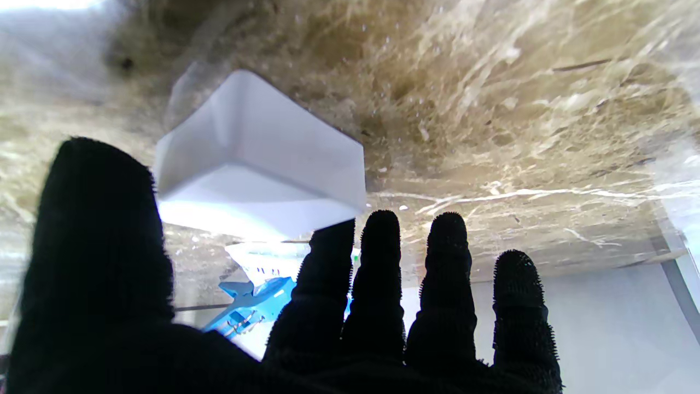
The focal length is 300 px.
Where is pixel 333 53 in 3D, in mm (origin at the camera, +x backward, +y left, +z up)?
(-84, 6, 42)

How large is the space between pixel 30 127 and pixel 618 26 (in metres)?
0.188

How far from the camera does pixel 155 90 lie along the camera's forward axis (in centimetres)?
9.0

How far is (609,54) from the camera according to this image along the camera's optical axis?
0.091m

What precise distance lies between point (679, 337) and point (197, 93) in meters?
0.931

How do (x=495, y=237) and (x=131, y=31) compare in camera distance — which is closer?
(x=131, y=31)

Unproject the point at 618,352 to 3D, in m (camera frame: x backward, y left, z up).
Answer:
(-0.597, -0.537, -0.305)

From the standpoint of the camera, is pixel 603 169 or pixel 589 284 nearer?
pixel 603 169

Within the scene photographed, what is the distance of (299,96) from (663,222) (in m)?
0.377

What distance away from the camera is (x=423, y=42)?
0.083 metres

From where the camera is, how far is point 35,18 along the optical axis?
2.67 inches

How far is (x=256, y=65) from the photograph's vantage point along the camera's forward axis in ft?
0.280

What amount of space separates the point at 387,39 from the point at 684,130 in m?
0.154

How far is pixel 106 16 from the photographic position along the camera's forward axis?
2.72 inches

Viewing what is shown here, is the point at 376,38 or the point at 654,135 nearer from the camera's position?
the point at 376,38

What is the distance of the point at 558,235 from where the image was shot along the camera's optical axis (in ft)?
0.968

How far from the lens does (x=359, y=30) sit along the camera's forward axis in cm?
7.8
